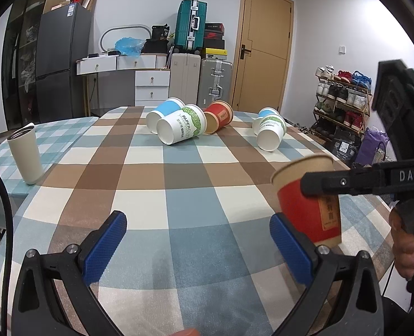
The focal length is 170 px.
What's the depth to the checked tablecloth at (x=157, y=200)? 21.0 cm.
Give me the range from the camera to the spot at pixel (x=324, y=143). 166.5 cm.
Tell me the distance between the camera and the red cup at (x=308, y=208). 12.5 cm.
Which one's further back, the spot at pixel (x=234, y=301) or the spot at pixel (x=120, y=81)? The spot at pixel (x=120, y=81).
What is the distance between the camera and the spot at pixel (x=230, y=217)? 20.2 cm.
In this picture, how far from the camera is the spot at pixel (x=200, y=251)? 15.6 cm.
